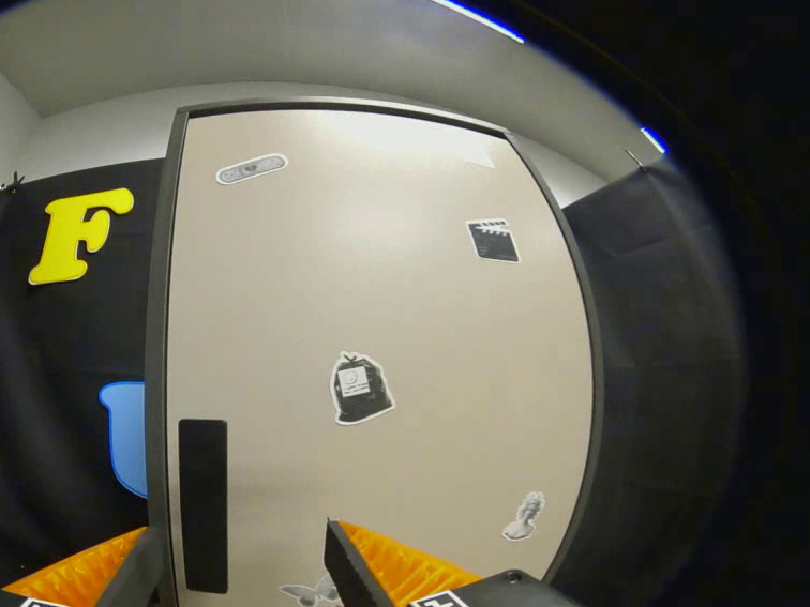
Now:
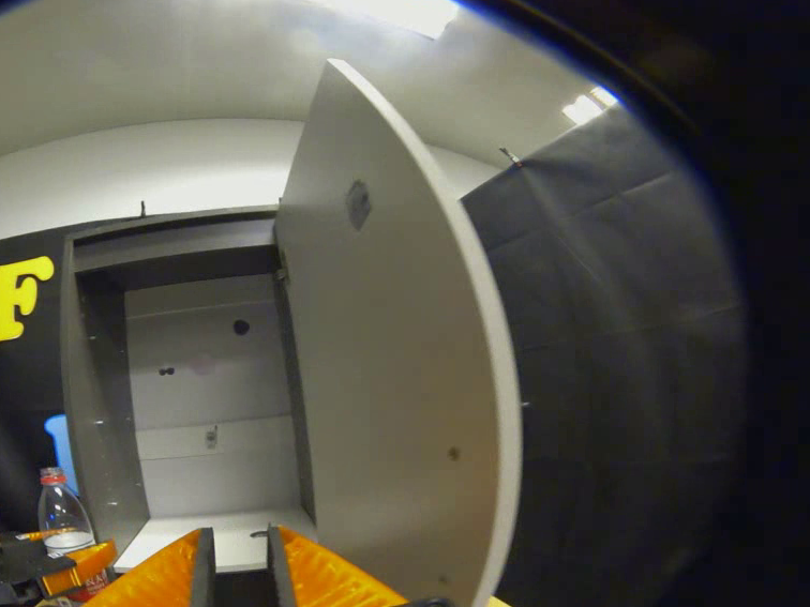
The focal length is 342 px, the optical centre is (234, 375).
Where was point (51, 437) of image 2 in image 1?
[106, 407]
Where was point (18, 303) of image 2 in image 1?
[85, 238]
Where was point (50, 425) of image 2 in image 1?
[109, 392]
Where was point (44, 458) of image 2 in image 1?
[92, 432]
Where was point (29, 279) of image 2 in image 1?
[101, 212]
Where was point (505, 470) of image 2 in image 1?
moved
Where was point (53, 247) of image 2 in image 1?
[135, 180]
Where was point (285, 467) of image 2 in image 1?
hidden
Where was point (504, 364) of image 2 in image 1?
moved
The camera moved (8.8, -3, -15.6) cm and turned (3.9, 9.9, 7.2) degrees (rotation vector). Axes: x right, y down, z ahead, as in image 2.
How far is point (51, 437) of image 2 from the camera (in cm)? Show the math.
Same point in image 1: (106, 407)
Lens distortion: too large to triangulate
Depth ≈ 78.8 cm
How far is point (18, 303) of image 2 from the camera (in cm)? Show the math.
Same point in image 1: (85, 238)
Lens distortion: too large to triangulate
Depth ≈ 85.7 cm
